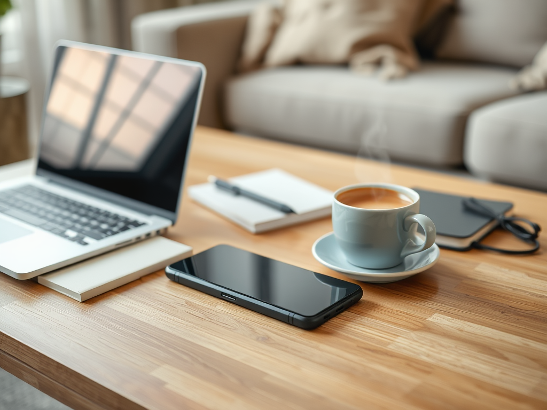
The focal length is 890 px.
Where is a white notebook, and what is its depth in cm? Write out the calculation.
Location: (114, 268)
Opposite edges: (40, 283), (189, 247)
Apparent size = sqrt((189 - 40)^2 + (283 - 247)^2) = 153 px
True size: about 13.5 cm
Distance = focal length * true size / apparent size = 890 * 13.5 / 153 = 78.5 cm
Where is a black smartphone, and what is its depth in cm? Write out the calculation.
Location: (265, 286)
Opposite edges: (168, 266), (352, 304)
Apparent size = sqrt((352 - 168)^2 + (304 - 266)^2) = 188 px
True size: about 15.7 cm
Distance = focal length * true size / apparent size = 890 * 15.7 / 188 = 74.3 cm
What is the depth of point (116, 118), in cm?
93.3
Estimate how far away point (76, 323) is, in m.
0.709
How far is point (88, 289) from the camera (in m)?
0.745
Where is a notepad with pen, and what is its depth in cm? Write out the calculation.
Location: (271, 189)
Opposite edges: (190, 197), (331, 201)
Apparent size = sqrt((331 - 190)^2 + (201 - 197)^2) = 141 px
True size: about 14.8 cm
Distance = focal length * true size / apparent size = 890 * 14.8 / 141 = 93.4 cm
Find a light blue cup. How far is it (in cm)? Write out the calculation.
Location: (381, 229)
Opposite edges: (334, 229), (435, 230)
Apparent size = sqrt((435 - 334)^2 + (230 - 229)^2) = 101 px
True size: about 8.5 cm
Distance = focal length * true size / apparent size = 890 * 8.5 / 101 = 74.9 cm
